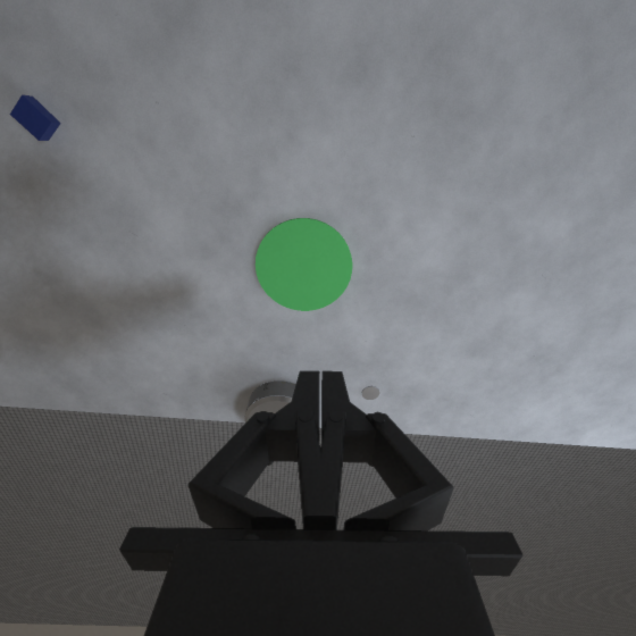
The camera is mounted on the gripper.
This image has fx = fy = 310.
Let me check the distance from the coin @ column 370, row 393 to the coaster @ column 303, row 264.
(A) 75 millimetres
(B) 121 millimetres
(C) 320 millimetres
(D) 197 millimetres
D

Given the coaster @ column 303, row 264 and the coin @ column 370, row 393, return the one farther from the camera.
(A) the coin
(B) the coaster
A

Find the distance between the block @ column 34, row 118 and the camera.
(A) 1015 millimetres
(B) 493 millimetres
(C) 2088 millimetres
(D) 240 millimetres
D

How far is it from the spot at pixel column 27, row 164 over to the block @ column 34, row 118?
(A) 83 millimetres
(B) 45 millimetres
B

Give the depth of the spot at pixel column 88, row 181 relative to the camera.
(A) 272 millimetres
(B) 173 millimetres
A

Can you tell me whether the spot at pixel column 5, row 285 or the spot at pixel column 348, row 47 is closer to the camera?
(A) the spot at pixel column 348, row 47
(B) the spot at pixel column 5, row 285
A

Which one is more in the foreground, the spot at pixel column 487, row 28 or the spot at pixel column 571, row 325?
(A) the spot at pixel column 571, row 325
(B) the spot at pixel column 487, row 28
B

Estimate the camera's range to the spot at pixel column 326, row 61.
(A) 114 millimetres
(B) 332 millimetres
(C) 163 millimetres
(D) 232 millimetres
D

